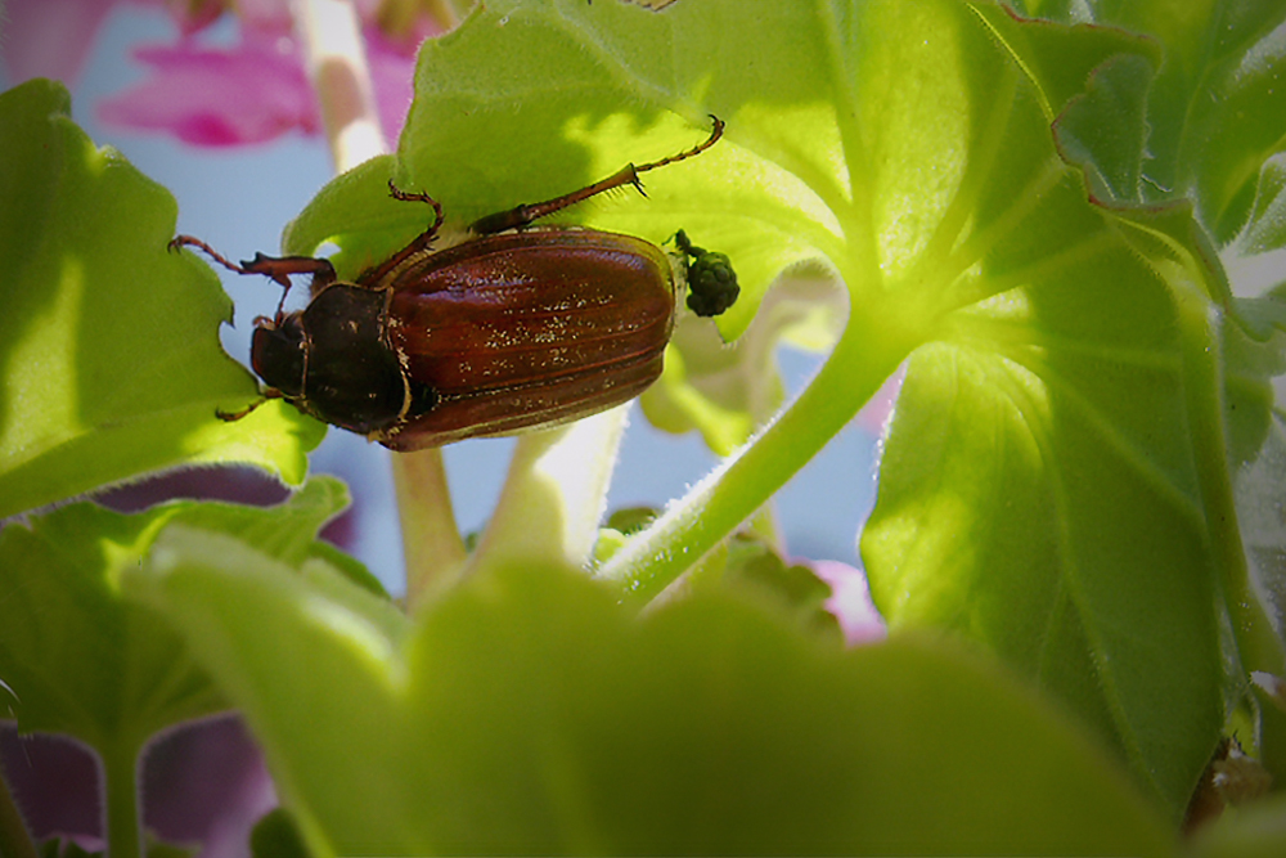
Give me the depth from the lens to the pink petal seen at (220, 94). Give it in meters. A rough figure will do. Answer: around 0.10 meters
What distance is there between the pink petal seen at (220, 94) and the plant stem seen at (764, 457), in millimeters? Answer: around 60 millimeters
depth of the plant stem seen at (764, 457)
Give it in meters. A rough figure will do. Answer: around 0.06 meters
